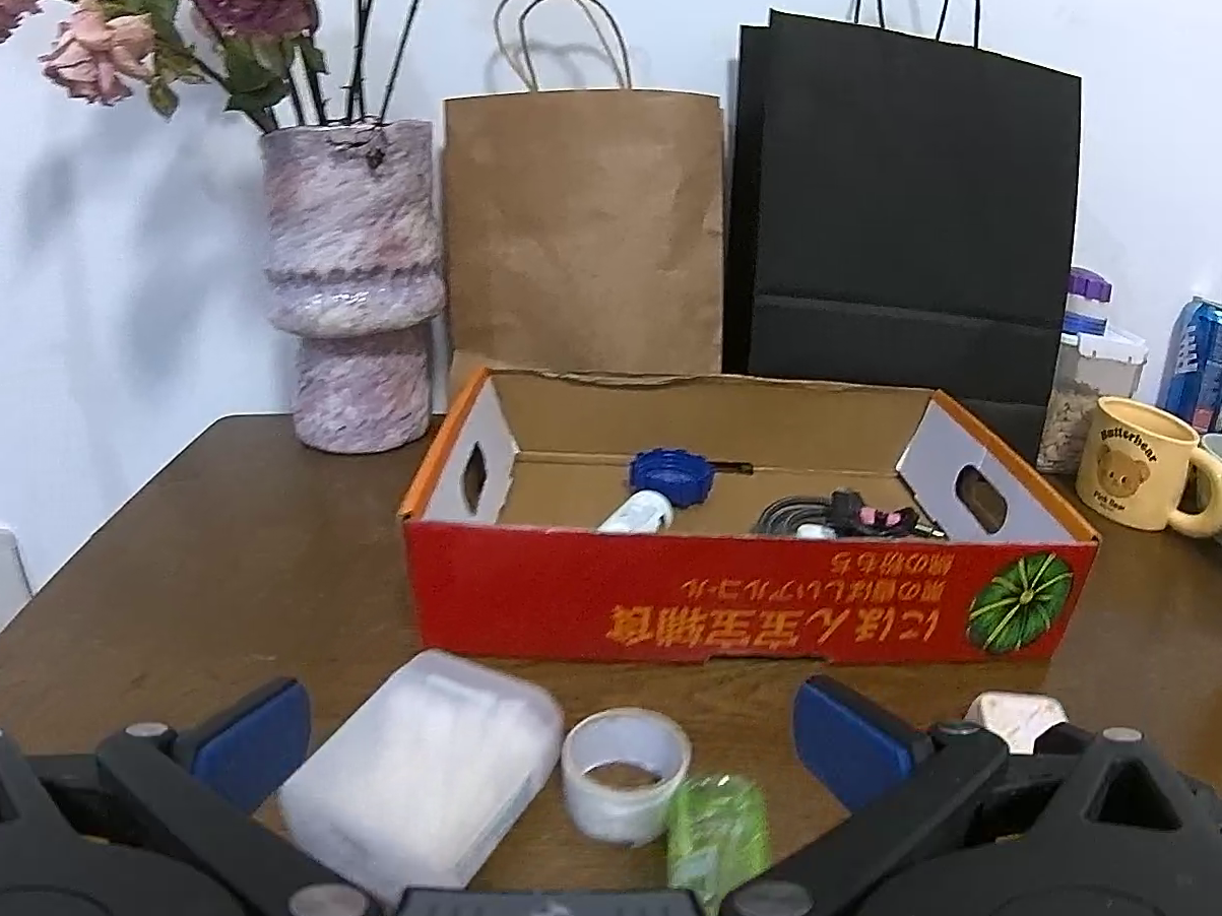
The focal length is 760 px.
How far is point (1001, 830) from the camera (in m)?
0.080
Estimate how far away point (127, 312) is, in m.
0.623
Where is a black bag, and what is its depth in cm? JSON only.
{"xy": [904, 178], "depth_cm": 44.7}
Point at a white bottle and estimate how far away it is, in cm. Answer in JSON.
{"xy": [645, 512], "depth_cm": 41.3}
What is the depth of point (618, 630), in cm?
32.8
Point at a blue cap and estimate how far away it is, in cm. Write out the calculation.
Position in the image: (679, 475)
Endpoints: (633, 460), (710, 489)
Span in pixels = √((710 - 633)² + (489 - 460)²) = 82 px
Actual span ≈ 5.3 cm
Distance from the camera = focal length · actual span / span in pixels = 760 · 5.3 / 82 = 49.1 cm
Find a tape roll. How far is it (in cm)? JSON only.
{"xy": [634, 737], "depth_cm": 27.4}
